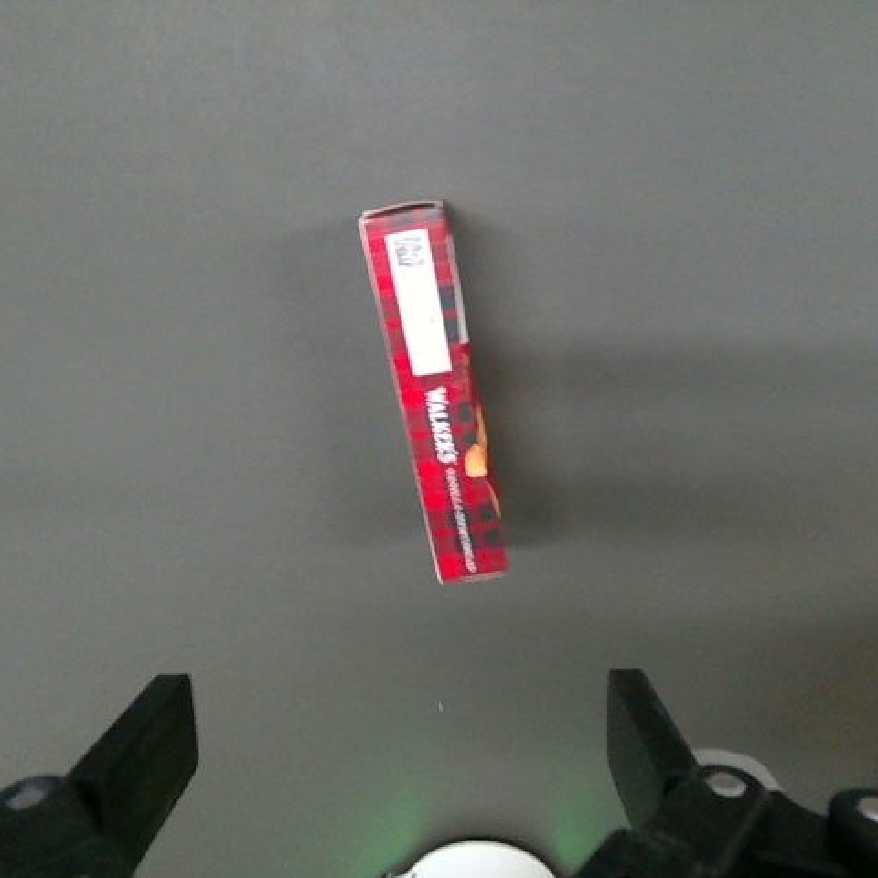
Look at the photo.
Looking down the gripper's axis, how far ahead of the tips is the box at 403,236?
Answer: about 20.9 cm
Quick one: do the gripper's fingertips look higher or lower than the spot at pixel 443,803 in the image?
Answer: higher
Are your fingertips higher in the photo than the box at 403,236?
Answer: no
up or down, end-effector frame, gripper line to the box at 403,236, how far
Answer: 12.4 cm up
